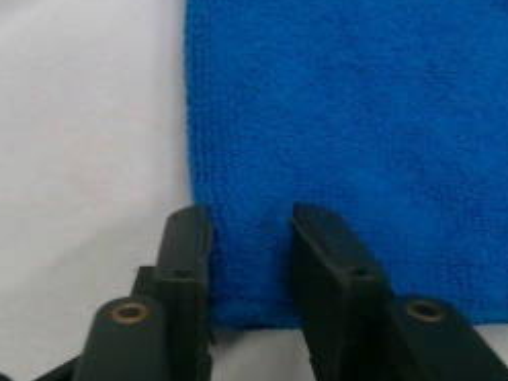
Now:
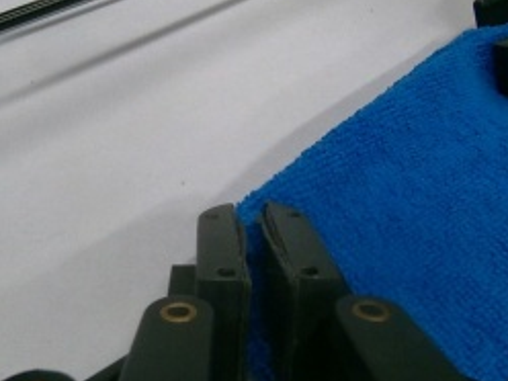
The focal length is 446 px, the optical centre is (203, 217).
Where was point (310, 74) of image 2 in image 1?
[75, 40]
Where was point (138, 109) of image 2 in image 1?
out of view
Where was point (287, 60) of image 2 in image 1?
[50, 28]
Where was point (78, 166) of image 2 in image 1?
out of view
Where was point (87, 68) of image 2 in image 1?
out of view
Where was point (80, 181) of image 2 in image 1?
out of view
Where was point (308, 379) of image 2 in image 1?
on the gripper
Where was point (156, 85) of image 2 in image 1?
out of view
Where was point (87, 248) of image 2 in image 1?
out of view
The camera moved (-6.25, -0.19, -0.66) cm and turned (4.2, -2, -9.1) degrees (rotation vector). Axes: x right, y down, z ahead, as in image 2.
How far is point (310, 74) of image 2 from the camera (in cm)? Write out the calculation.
Same point in image 1: (75, 40)
Lens distortion: small
Without the rotation = (75, 40) rotated by (-4.2, 2, 9.1) degrees = (121, 62)
Disparity in x = 121 - 310 = -189 px
Pixels from centre = 121 - 203 = -82 px
Depth = (focal length × move right - pixels from centre × move ahead) / disparity = (446 × (-6.25) - (-82) × (-0.66)) / (-189) = (-2787.5 - 54.12) / (-189) = -2841.62 / (-189) = 15.0 cm
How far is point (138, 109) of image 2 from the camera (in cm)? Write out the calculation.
Same point in image 1: out of view, so can't triangulate
Depth ≈ 13.1 cm
